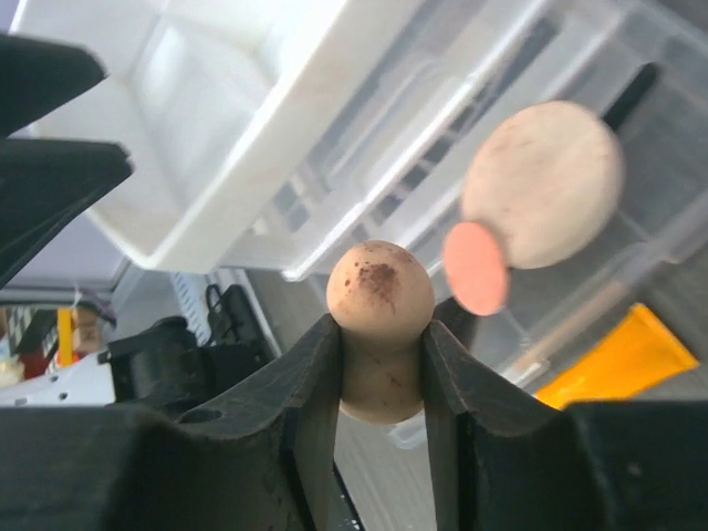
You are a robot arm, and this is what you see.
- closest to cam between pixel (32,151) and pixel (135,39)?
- Pixel (32,151)
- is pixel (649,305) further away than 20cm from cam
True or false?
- True
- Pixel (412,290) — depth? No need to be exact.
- 13cm
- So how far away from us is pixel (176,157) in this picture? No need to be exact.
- 27cm
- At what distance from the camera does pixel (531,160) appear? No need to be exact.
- 24cm
